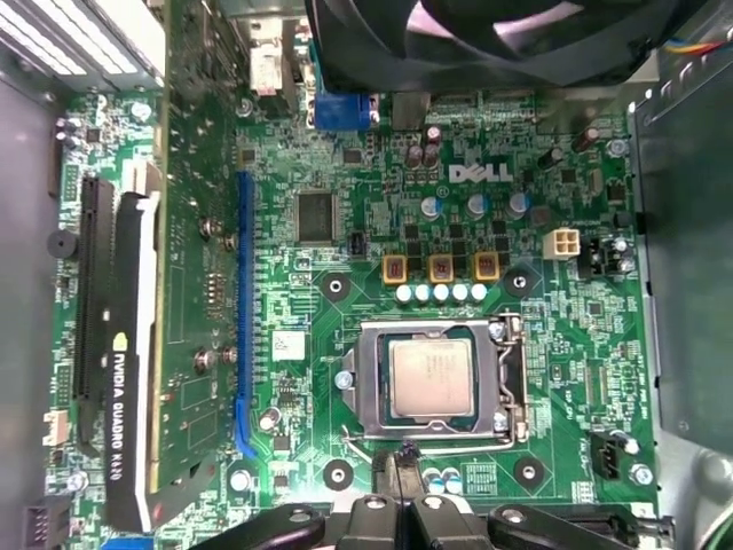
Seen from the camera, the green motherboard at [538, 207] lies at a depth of 183 mm.
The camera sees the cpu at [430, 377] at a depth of 178 mm.
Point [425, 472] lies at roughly 178 mm from the camera.
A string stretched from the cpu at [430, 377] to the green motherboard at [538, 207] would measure 81 mm.
